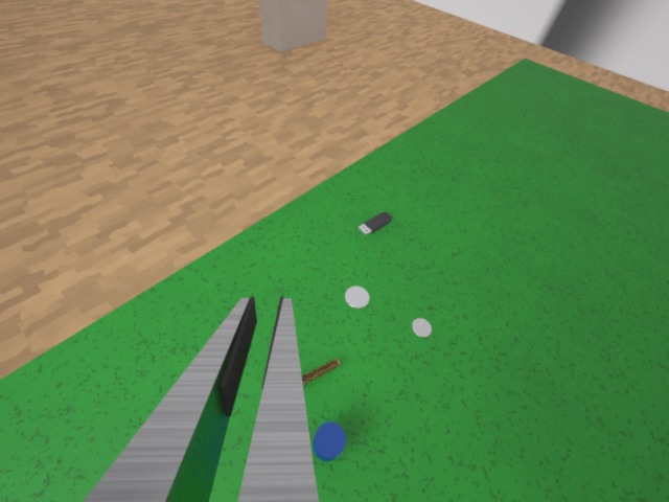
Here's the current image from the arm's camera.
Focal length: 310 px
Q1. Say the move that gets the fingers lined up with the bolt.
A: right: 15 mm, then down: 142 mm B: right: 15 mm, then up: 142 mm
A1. A: right: 15 mm, then down: 142 mm

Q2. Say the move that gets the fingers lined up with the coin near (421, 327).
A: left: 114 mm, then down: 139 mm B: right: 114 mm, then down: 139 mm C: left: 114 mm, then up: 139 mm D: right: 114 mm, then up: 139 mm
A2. B: right: 114 mm, then down: 139 mm

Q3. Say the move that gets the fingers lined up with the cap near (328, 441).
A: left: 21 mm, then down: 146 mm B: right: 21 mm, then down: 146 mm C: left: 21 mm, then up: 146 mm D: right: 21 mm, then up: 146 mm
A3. B: right: 21 mm, then down: 146 mm

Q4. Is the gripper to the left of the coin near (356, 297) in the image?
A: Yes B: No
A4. A: Yes

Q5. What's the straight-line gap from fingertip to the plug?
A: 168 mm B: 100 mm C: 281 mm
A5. C: 281 mm

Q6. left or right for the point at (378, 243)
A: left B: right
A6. B: right

